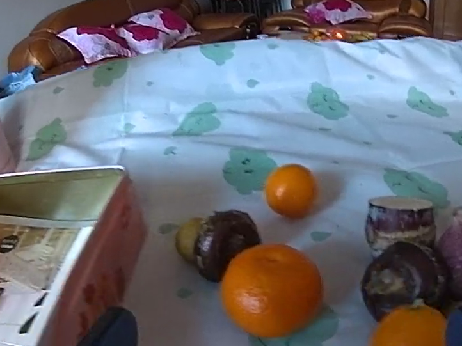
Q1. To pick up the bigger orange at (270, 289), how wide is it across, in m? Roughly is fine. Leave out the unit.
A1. 0.05

